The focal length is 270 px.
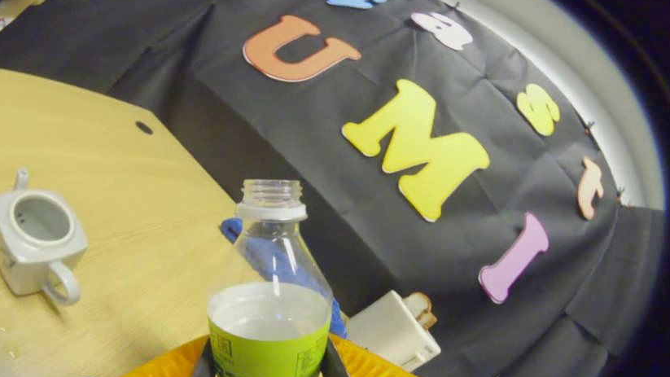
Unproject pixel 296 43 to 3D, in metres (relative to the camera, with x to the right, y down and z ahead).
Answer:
(-0.091, -0.559, 0.746)

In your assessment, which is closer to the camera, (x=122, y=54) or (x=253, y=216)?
(x=253, y=216)

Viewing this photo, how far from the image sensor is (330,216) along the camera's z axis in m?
0.650

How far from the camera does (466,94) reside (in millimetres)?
748

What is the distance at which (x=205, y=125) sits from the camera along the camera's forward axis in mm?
675

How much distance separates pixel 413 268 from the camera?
63.3cm

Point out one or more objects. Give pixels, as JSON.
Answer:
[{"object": "tilted water bottle", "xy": [266, 330]}, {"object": "lidless teapot", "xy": [37, 237]}]

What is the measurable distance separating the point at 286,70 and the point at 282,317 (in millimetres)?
796

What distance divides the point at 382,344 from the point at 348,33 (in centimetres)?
101.3

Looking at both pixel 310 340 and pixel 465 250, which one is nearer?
pixel 310 340

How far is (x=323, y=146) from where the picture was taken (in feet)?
2.234

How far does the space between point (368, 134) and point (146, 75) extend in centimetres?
82.5

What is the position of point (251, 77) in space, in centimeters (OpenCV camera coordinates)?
(-22.9, -39.6, 70.8)

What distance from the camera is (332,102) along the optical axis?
2.325 feet

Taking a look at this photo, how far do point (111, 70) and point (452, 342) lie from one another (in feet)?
5.164

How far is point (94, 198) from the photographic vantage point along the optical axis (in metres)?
0.226

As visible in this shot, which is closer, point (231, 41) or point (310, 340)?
point (310, 340)

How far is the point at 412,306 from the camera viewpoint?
502 millimetres
